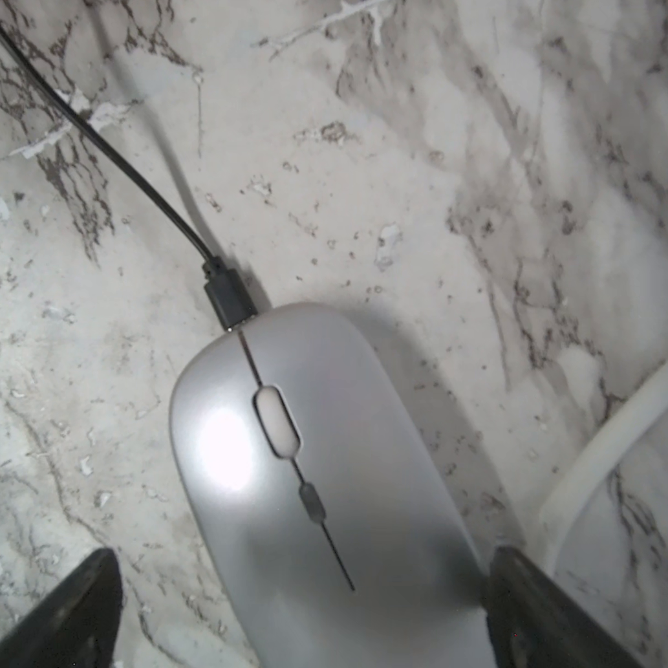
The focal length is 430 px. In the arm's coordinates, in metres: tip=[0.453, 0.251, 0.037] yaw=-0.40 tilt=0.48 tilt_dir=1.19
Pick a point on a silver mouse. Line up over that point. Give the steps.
Silver mouse: pixel (327, 481)
Where the gripper would land: (294, 577)
Gap right in the image ≈ 0.007 m
Gap up in the image ≈ 0.020 m
Image right, in the arm's axes = (cos(yaw), sin(yaw)) = (cos(-0.40), sin(-0.40)) = (0.921, -0.389)
Image up, in the arm's axes = (-sin(yaw), cos(yaw)) = (0.389, 0.921)
Move = gap right · image right + gap up · image up = 0.007 · (0.921, -0.389) + 0.020 · (0.389, 0.921) = (0.014, 0.016) m
New position = tip + move = (0.453, 0.251) + (0.014, 0.016) = (0.467, 0.267) m
Distance to move = √(0.014² + 0.016²) = 0.021 m
Lined up before moving (within 0.02 m)? 0.021 ≥ 0.02, so no
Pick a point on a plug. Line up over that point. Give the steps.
Plug: pixel (232, 298)
Where the gripper would land: (294, 577)
Gap right in the image ≈ -0.017 m
Gap up in the image ≈ 0.059 m
Image right, in the arm's axes = (cos(yaw), sin(yaw)) = (cos(-0.40), sin(-0.40)) = (0.921, -0.389)
Image up, in the arm's axes = (-sin(yaw), cos(yaw)) = (0.389, 0.921)
Move = gap right · image right + gap up · image up = -0.017 · (0.921, -0.389) + 0.059 · (0.389, 0.921) = (0.007, 0.061) m
New position = tip + move = (0.453, 0.251) + (0.007, 0.061) = (0.460, 0.312) m
Distance to move = √(0.007² + 0.061²) = 0.061 m
Lined up before moving (within 0.02 m)? 0.061 ≥ 0.02, so no
